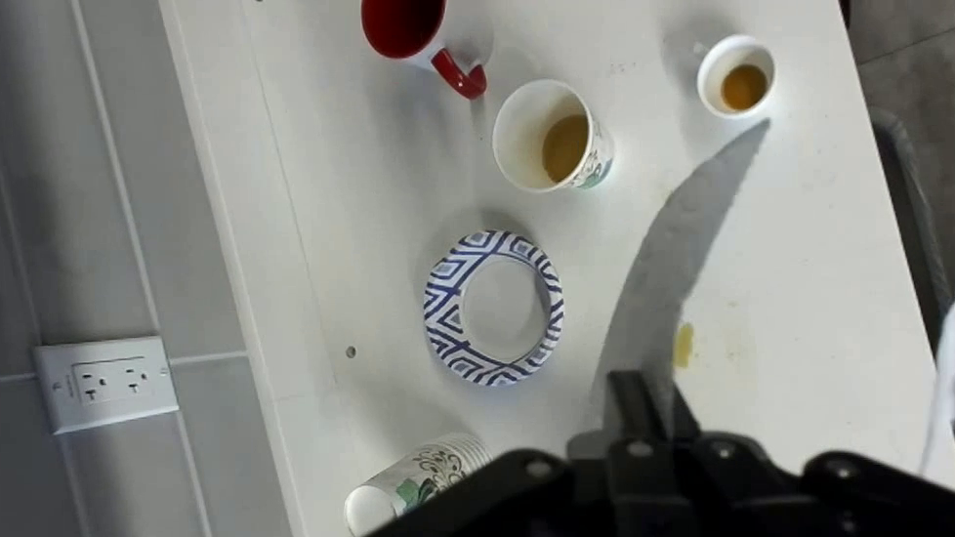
If the robot picked up the patterned bowl at (x=494, y=309), it would carry it to the small white cup at (x=737, y=52) by moving it to the right in the frame.
Sliding the patterned bowl at (x=494, y=309) over to the small white cup at (x=737, y=52) would move it in the image in this vertical direction: up.
compared to the paper cup at (x=546, y=101), the small white cup at (x=737, y=52) is more to the right in this shot.
